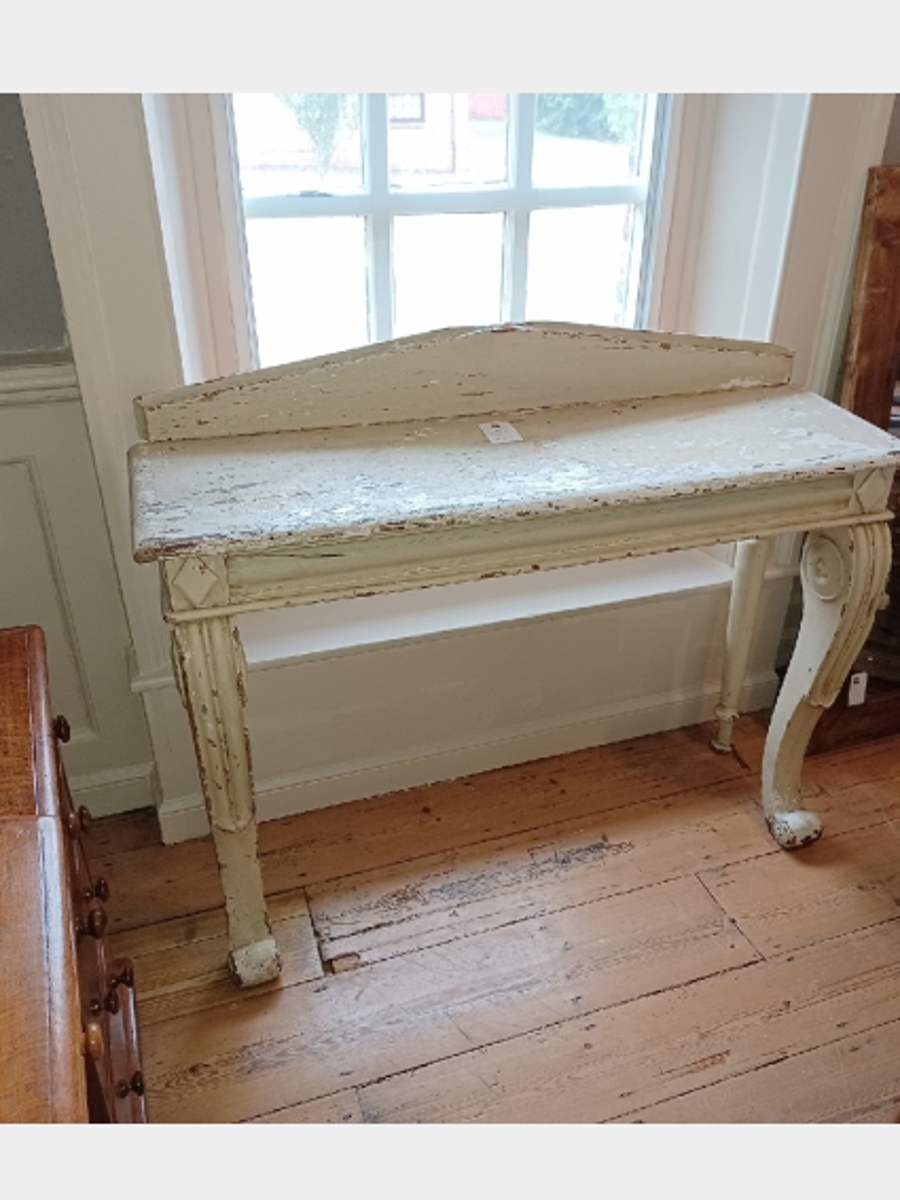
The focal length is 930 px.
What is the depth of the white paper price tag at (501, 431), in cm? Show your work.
Edge pixels: (480, 424), (522, 440)
Physical size ≈ 7.8 cm
Apparent size = sqrt((522 - 480)^2 + (440 - 424)^2) = 45 px
Depth = focal length * physical size / apparent size = 930 * 7.8 / 45 = 161.2 cm
